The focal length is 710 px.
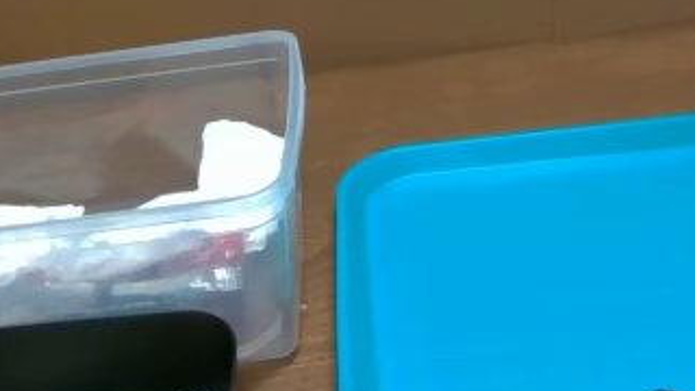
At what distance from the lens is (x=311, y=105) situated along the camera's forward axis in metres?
0.564

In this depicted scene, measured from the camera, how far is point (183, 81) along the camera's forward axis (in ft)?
1.400

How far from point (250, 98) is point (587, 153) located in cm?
21.1

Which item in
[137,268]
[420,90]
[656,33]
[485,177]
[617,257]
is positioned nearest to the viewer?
[137,268]

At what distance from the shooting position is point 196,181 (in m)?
0.464

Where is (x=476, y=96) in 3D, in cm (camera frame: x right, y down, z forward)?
(9.7, -7.5, 54.3)

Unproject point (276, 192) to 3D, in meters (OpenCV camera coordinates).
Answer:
(-0.028, -0.001, 0.275)

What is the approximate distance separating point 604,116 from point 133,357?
13.89 inches

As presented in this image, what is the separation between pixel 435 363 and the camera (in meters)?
0.319

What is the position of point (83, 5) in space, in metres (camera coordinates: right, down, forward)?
(-0.230, -0.166, 0.594)

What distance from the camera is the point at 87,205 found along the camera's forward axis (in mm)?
467

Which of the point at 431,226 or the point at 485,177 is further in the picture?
the point at 485,177

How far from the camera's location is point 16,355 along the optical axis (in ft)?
0.991

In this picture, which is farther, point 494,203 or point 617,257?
point 494,203

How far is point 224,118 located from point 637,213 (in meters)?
0.246

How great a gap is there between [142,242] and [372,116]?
28.8 centimetres

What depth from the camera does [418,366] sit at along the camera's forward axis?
31.9 centimetres

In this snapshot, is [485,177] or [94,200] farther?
[94,200]

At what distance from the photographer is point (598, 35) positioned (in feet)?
2.009

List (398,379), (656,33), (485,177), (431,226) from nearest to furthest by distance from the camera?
(398,379) < (431,226) < (485,177) < (656,33)

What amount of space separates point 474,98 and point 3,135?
33.6cm

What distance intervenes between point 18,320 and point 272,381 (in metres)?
0.115

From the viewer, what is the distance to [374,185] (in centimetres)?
44.0
